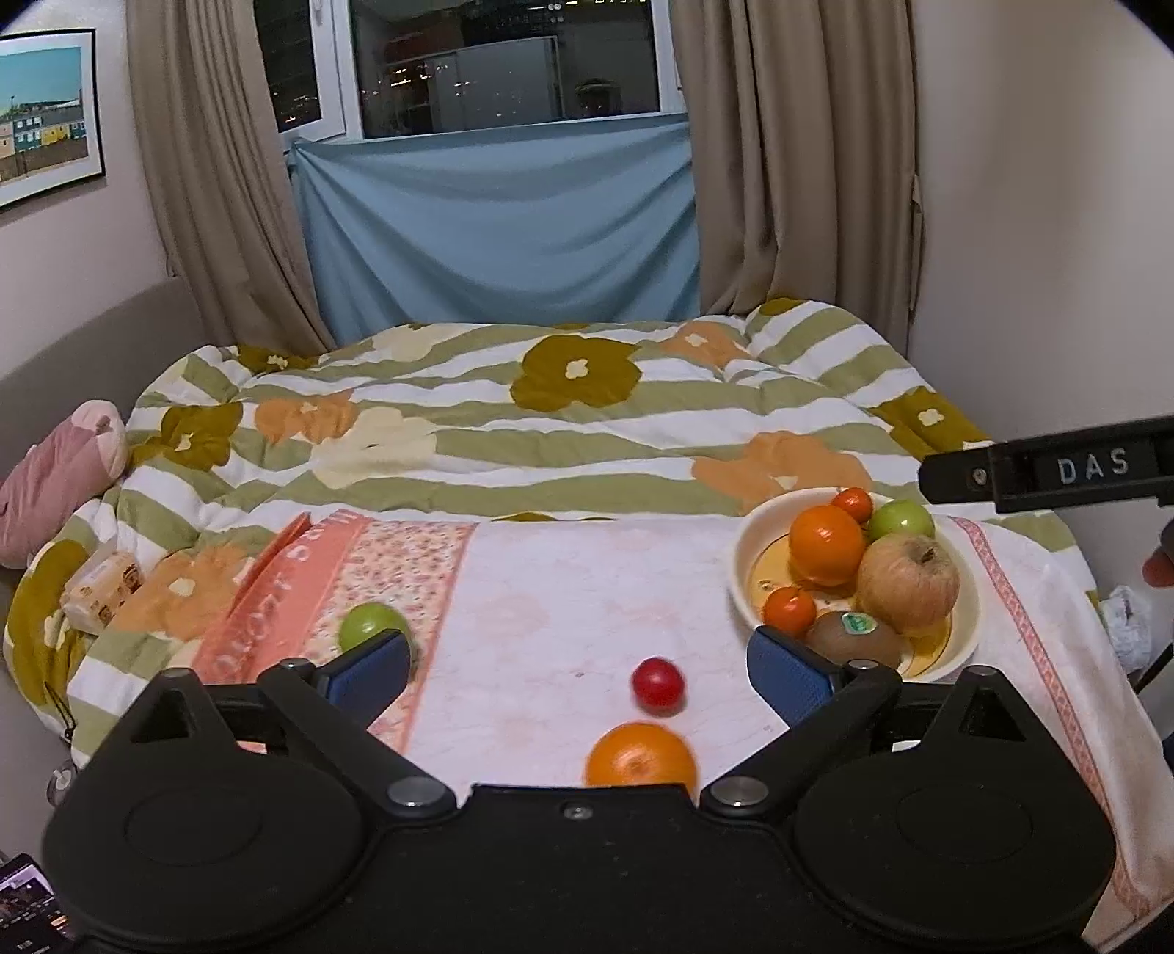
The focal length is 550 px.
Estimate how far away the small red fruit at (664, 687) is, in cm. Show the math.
Actual span: about 3.3 cm
Endpoints: (630, 687), (686, 687)
Apparent span = 686 - 630 = 56 px
Depth = focal length * actual span / apparent span = 550 * 3.3 / 56 = 32.4 cm
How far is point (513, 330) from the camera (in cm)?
119.4
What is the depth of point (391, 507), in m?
0.848
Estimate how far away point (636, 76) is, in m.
1.170
